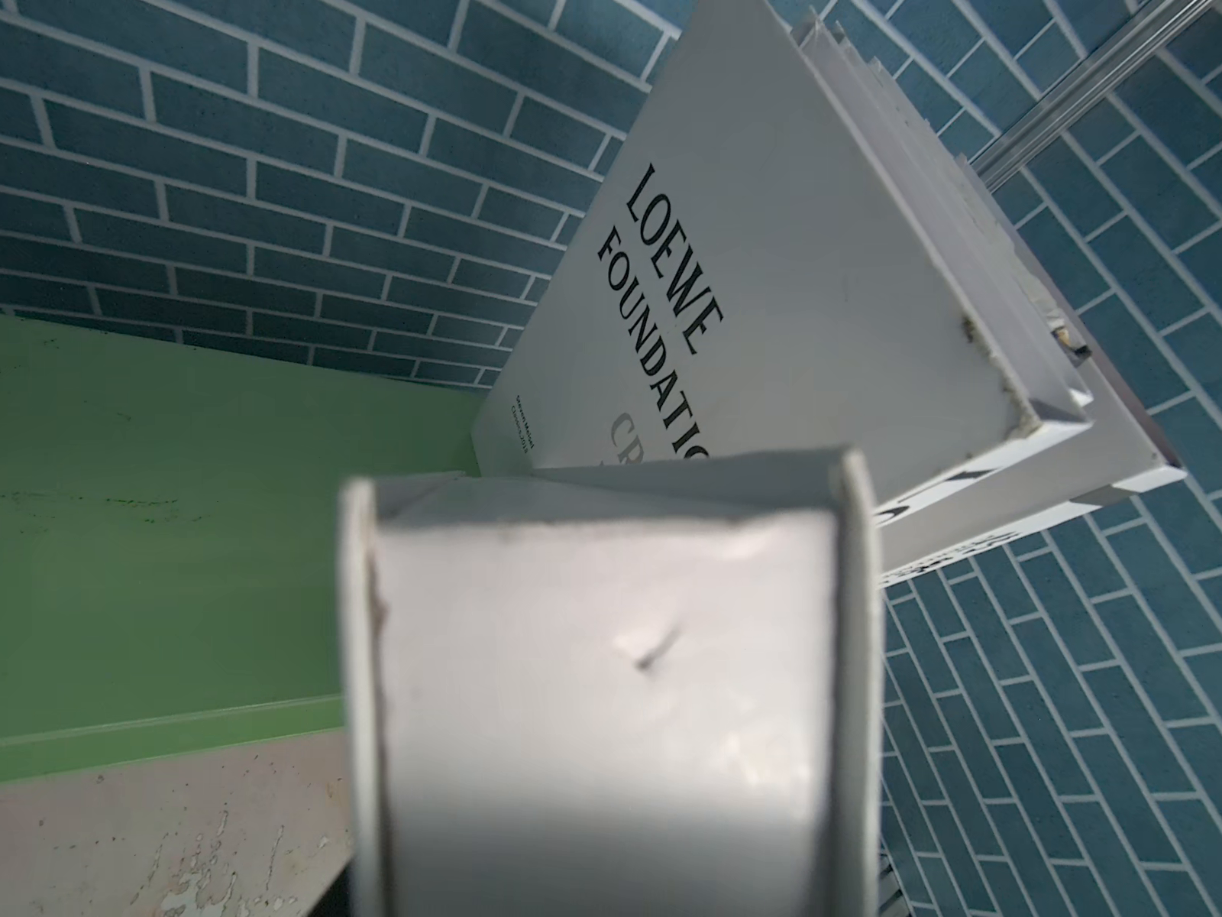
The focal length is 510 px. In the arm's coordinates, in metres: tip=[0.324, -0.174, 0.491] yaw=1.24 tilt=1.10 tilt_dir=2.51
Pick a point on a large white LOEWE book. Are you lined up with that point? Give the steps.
Large white LOEWE book: at (785, 303)
Spot straight below the gripper: (290, 836)
Gap right in the picture ≈ 0.057 m
Gap up in the picture ≈ 0.124 m
Picture right, in the arm's axes = (cos(yaw), sin(yaw)) = (cos(1.24), sin(1.24)) = (0.325, 0.946)
Picture up, in the arm's axes = (-sin(yaw), cos(yaw)) = (-0.946, 0.325)
Move = gap right × picture right + gap up × picture up = 0.057 × (0.325, 0.946) + 0.124 × (-0.946, 0.325) = (-0.099, 0.094) m
Target = tip + move = (0.324, -0.174) + (-0.099, 0.094) = (0.225, -0.080) m
Length of the move = √((-0.099)² + 0.094²) = 0.137 m
Lined up (within 0.02 m)? 0.137 ≥ 0.02, so no
